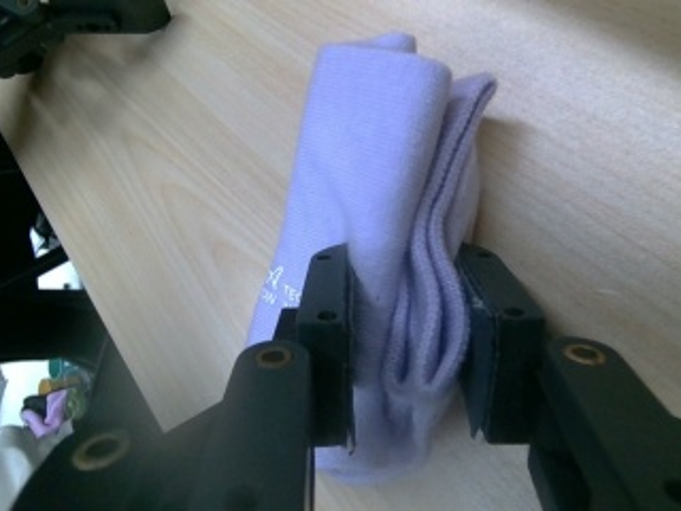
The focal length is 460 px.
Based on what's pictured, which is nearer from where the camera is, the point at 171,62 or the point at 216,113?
the point at 216,113

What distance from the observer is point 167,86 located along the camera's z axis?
0.196 meters

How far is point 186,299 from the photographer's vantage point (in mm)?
178

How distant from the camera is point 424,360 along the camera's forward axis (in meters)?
0.085

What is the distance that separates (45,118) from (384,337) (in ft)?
0.864

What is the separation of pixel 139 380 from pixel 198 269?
0.189 ft

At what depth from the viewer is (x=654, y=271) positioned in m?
0.089

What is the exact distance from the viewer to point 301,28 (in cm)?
15.2

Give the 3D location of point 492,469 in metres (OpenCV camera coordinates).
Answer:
(0.035, 0.050, 0.106)

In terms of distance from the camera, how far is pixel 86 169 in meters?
0.232

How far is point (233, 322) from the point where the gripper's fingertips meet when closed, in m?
0.073

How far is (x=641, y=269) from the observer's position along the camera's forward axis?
0.295 ft

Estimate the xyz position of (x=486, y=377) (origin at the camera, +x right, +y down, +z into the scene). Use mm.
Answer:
(24, 20, 74)

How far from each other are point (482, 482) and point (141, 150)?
0.183 meters

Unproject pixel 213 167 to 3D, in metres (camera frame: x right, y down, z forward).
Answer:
(-0.047, -0.033, 0.174)

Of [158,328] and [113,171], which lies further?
[113,171]

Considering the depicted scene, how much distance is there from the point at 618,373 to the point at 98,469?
0.220 feet

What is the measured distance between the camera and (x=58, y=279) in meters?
1.466

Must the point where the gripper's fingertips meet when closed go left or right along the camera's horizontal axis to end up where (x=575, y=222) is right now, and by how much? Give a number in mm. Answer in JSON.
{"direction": "right", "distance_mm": 38}

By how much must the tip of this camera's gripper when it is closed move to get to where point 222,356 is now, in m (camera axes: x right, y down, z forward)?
(-0.055, 0.029, 0.052)

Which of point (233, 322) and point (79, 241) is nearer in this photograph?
point (233, 322)

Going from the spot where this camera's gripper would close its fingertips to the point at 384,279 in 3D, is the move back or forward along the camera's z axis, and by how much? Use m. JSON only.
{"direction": "back", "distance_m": 0.023}

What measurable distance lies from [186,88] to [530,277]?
153 millimetres

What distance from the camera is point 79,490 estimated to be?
0.052 metres

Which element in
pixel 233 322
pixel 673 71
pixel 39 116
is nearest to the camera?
pixel 673 71

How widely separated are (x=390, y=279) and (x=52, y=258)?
57.82 inches

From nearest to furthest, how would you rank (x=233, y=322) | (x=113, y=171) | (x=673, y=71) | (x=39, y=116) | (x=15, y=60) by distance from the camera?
(x=673, y=71)
(x=233, y=322)
(x=15, y=60)
(x=113, y=171)
(x=39, y=116)
